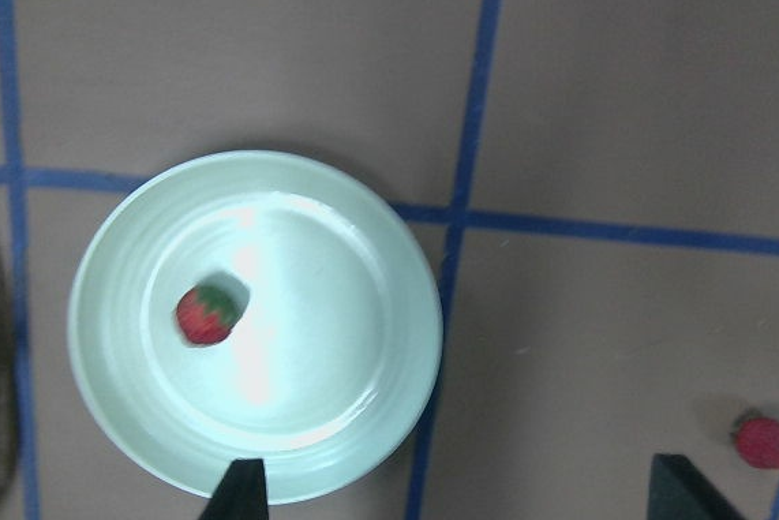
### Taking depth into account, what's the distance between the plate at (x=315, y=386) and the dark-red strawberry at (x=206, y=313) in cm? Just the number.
7.8

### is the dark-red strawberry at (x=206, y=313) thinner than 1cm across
No

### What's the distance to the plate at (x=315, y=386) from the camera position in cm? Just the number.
37.2

